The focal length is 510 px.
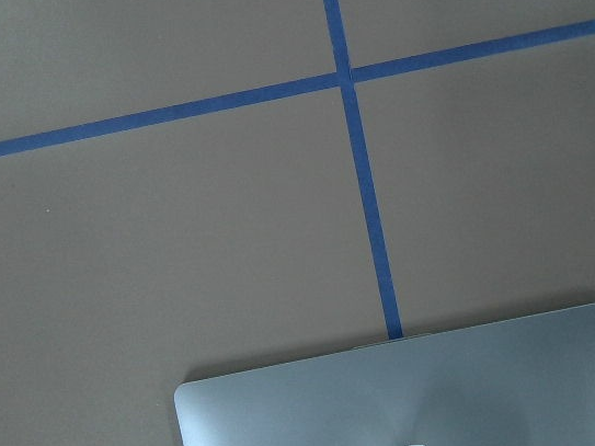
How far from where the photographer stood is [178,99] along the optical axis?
35.9 centimetres

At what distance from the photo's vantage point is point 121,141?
0.362m

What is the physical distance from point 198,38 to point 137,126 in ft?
0.246

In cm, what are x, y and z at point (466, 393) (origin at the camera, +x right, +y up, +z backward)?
(11.4, -11.6, -34.3)

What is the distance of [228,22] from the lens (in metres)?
0.356

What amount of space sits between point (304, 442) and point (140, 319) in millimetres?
143

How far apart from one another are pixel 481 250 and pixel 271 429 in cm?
19.1

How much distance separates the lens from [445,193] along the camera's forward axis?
0.351 m

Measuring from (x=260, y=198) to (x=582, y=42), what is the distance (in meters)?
0.246

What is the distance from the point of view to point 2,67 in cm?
36.5

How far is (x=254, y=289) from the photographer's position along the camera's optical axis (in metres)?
0.360

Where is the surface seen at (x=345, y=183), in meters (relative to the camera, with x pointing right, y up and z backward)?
(0.034, 0.028, -0.355)

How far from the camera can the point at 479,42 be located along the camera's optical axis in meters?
0.347

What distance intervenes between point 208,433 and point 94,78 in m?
0.262

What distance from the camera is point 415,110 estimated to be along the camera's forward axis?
0.351 metres

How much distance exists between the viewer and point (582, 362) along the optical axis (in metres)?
0.339

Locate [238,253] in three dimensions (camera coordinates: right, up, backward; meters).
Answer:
(-0.042, -0.022, -0.360)

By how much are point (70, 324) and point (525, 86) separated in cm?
36.1
